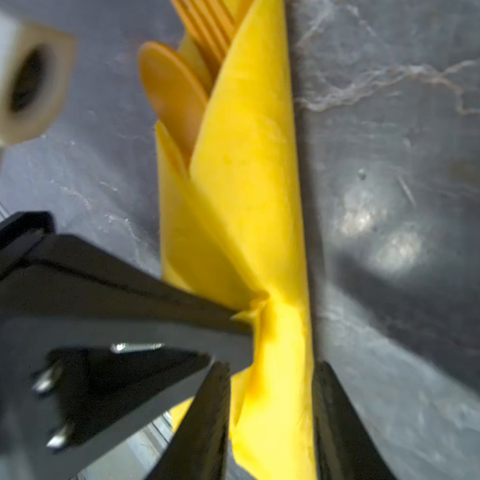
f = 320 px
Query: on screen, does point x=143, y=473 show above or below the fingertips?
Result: below
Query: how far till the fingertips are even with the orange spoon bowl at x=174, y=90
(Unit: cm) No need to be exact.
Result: 5
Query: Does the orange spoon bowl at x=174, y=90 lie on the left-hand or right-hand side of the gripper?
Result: left
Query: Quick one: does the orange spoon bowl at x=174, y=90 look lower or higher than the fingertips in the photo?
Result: higher
